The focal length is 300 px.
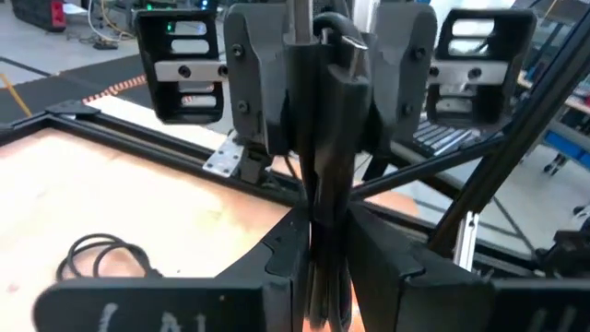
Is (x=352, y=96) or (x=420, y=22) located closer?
(x=352, y=96)

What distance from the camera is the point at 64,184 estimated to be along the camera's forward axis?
0.415 metres

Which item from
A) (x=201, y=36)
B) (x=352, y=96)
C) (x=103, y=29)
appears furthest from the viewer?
(x=103, y=29)

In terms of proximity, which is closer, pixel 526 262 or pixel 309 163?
pixel 309 163

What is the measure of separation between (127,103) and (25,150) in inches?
9.31

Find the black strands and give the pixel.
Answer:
(325, 221)

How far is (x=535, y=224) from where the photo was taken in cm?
269.0

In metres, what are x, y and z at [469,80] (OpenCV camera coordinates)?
(0.084, -0.043, 0.144)

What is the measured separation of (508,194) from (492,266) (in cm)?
320.4

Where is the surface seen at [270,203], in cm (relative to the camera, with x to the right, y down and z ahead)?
(-4.6, 6.0, 51.6)

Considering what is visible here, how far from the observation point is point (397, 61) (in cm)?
11.8

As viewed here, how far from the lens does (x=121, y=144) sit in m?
0.512

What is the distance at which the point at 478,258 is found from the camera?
1.734 feet

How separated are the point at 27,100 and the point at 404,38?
8.693 feet

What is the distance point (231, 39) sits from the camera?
12.4 cm

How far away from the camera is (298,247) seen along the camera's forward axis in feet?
0.235

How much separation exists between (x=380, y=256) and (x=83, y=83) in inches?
118.97

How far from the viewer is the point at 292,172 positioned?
55.4 centimetres
